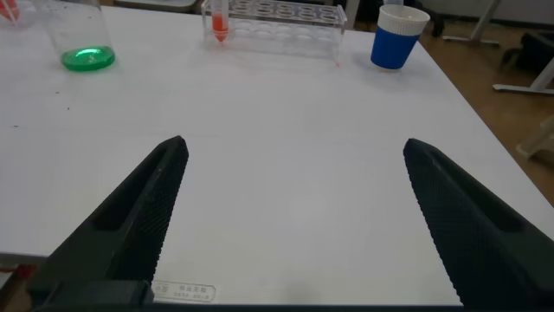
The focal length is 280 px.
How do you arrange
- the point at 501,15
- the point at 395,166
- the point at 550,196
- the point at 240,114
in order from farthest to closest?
the point at 501,15 > the point at 550,196 > the point at 240,114 > the point at 395,166

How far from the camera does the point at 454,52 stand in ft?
8.13

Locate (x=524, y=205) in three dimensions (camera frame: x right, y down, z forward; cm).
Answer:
(27.0, 5.1, 30.1)

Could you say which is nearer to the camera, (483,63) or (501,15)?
(483,63)

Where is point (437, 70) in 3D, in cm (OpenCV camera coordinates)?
(30.1, -16.3, 51.5)

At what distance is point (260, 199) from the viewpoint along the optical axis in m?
0.28

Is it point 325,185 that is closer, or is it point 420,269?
point 420,269

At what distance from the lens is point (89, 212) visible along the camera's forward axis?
0.25m

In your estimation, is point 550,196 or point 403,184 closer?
point 403,184

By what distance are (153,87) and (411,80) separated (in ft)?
1.38

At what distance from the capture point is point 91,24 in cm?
38.8

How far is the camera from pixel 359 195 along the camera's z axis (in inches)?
11.54

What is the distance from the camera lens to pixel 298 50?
0.51m

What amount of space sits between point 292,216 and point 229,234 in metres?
0.06

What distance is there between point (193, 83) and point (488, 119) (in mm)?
1972

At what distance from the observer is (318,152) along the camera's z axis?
1.099 ft

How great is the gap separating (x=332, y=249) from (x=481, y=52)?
3.13 meters

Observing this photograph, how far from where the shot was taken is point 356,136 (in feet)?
1.19

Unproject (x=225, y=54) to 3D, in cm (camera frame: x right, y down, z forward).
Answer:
(-8.7, -18.6, 49.7)

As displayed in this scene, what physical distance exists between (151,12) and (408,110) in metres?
0.56

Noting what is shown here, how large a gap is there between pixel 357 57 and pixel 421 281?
0.42 m

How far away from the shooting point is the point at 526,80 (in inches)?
86.38

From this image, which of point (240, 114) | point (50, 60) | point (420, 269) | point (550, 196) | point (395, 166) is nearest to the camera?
point (420, 269)
